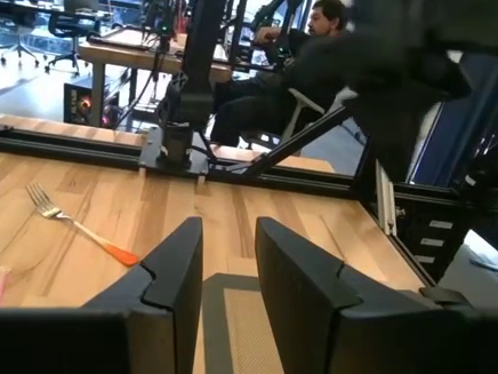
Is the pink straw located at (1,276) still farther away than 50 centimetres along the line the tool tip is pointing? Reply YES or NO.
NO.
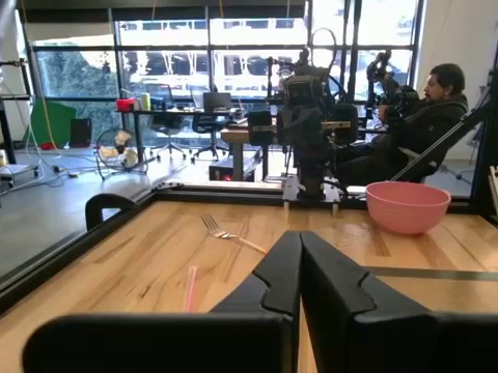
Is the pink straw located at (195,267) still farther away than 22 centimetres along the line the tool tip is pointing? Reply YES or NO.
YES.
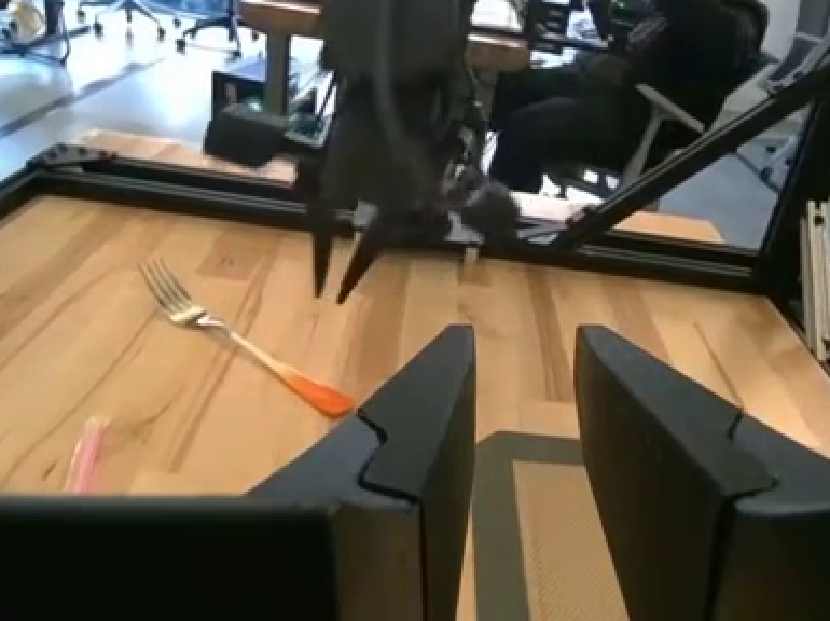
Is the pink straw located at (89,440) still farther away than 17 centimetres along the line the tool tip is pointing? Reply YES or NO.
YES.
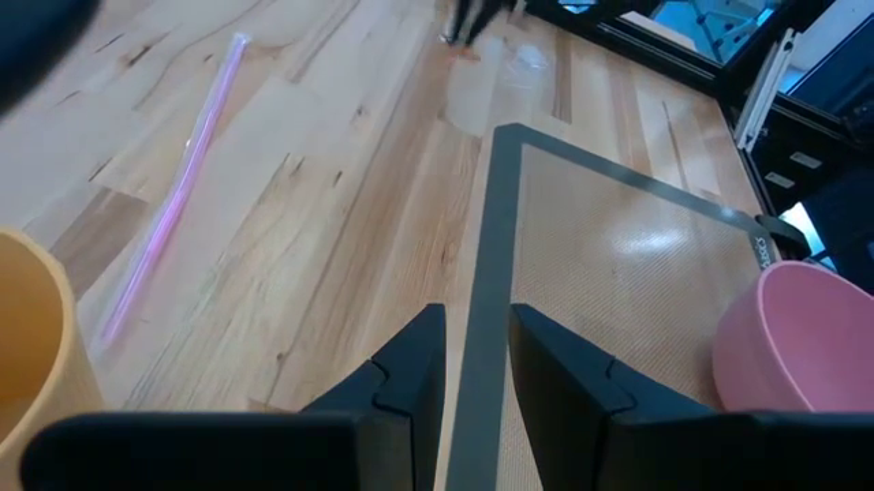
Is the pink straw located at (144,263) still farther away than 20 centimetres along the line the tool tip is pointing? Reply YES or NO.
NO.
